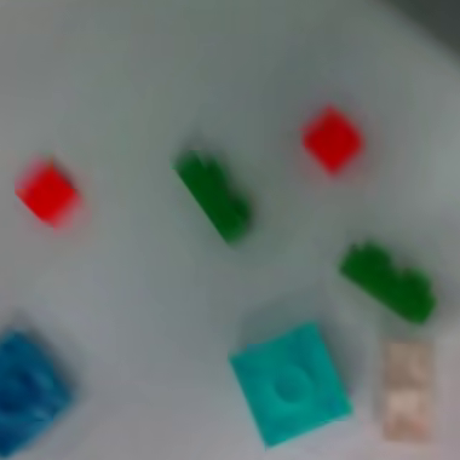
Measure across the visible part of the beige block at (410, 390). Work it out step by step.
True size ≈ 1.6 cm
Edges: (382, 390), (434, 391)
Size in pixels = √((434 - 382)² + (391 - 390)²) = 52 px
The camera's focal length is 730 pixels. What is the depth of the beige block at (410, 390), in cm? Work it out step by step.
Depth = focal length · true size / size in pixels = 730 · 1.6 / 52 = 22.5 cm
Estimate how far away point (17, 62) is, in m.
0.28
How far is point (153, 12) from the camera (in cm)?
27.4
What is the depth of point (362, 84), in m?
0.26
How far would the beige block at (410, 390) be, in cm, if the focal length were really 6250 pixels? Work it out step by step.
Depth = focal length · true size / size in pixels = 6250 · 1.6 / 52 = 192.3 cm
